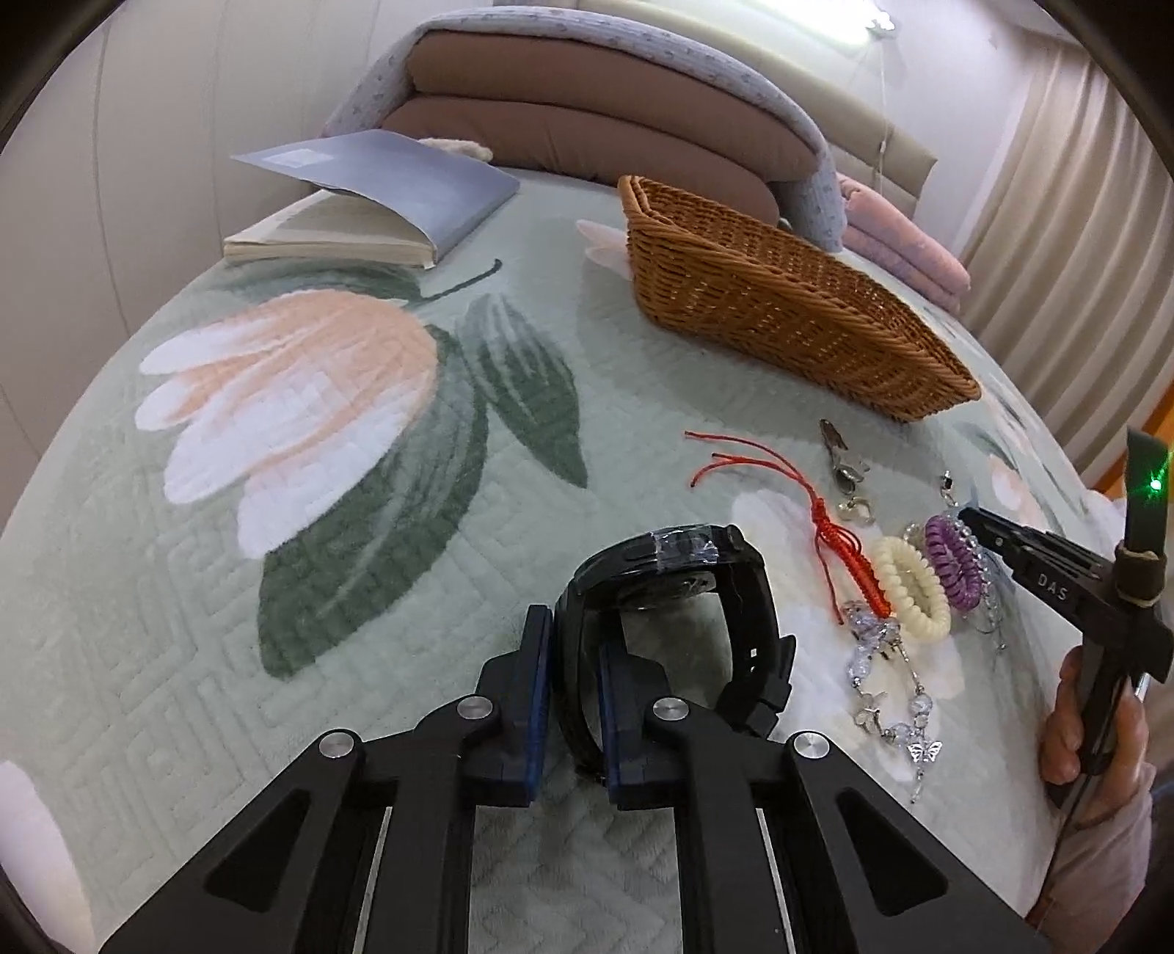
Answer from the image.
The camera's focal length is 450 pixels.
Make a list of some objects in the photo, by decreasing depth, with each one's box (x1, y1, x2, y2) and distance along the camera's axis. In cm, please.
1. folded pink blanket: [843, 225, 960, 316], 99.2 cm
2. folded pink blanket: [838, 175, 971, 296], 91.2 cm
3. open book: [224, 130, 519, 267], 22.9 cm
4. silver metal clasp: [820, 419, 875, 525], 19.8 cm
5. brown wicker basket: [619, 176, 981, 421], 19.5 cm
6. purple coil hair tie: [925, 514, 982, 612], 18.4 cm
7. cream coil hair tie: [869, 536, 952, 642], 15.5 cm
8. red string bracelet: [685, 431, 892, 624], 15.4 cm
9. silver charm bracelet: [843, 601, 942, 804], 14.3 cm

